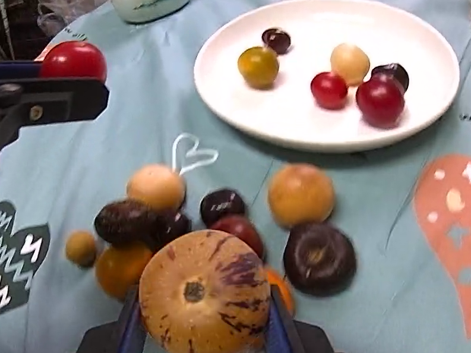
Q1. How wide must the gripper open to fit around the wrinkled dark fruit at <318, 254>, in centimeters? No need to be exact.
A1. 4 centimeters

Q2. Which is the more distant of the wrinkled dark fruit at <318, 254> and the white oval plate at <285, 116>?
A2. The white oval plate

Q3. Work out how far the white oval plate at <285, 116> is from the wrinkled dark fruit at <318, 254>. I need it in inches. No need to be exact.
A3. 6 inches

